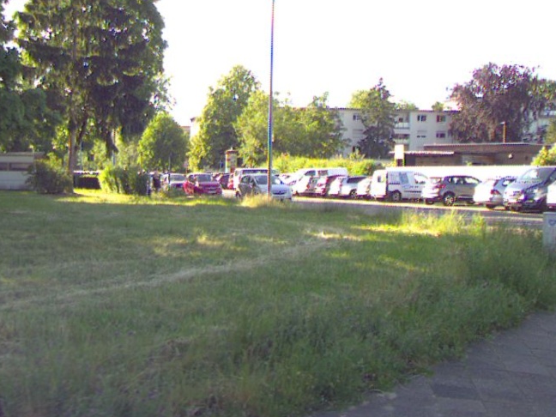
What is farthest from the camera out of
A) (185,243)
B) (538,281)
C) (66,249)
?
(185,243)

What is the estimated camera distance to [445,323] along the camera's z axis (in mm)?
7530

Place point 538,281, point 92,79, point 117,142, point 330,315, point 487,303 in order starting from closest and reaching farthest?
1. point 330,315
2. point 487,303
3. point 538,281
4. point 92,79
5. point 117,142

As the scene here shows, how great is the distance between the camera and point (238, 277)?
9.43 m

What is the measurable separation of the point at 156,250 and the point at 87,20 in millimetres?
34828

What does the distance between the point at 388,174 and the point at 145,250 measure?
38.2 m

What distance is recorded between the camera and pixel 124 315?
6.90m

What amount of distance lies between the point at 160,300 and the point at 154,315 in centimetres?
89

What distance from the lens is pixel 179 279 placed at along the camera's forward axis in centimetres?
929

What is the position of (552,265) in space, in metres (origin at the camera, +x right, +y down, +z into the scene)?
(3.11, 0.63, 10.78)

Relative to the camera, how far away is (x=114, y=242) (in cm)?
1342

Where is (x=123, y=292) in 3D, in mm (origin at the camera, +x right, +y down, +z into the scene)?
(-1472, 764, 7980)

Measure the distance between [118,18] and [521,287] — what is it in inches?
1508

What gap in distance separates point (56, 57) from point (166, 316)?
37.9 m

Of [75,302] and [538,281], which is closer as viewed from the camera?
[75,302]

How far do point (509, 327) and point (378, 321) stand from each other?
1769mm

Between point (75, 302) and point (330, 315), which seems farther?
point (75, 302)

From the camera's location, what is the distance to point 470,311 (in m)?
7.68

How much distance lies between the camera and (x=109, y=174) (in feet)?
172

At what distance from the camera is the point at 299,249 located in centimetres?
1280

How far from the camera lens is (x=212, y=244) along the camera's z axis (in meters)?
13.1

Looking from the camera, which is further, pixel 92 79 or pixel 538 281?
pixel 92 79

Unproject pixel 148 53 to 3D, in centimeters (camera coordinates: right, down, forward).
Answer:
(-780, -887, 5012)
